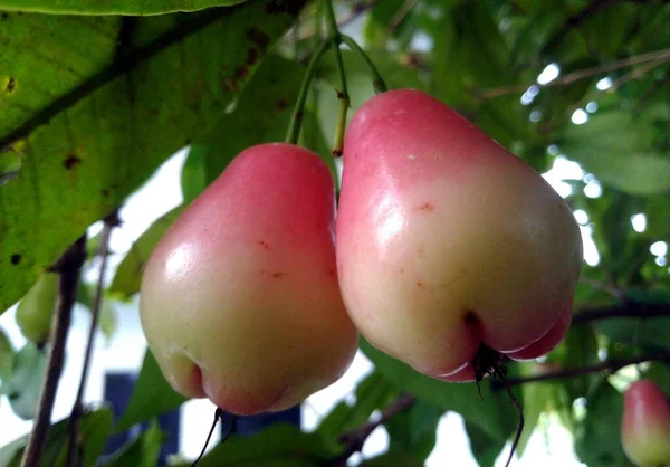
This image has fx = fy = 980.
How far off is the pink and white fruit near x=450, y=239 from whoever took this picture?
roughly 180 mm
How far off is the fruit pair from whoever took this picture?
roughly 183 mm
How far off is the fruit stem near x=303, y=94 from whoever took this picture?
roughly 238 mm
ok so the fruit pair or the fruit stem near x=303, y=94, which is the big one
the fruit pair
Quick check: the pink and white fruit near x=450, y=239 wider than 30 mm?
yep
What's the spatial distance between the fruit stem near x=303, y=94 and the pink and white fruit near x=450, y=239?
roughly 73 mm
